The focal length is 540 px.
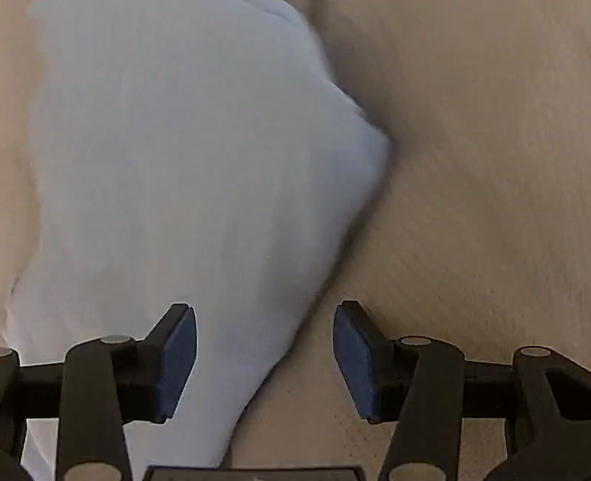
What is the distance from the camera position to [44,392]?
0.09 m

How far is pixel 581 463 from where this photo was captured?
5.9 cm

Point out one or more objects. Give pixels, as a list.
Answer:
- bedspread (555, 64)

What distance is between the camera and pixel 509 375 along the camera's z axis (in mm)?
91

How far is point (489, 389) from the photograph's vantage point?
91 mm

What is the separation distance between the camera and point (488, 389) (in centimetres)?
9.1
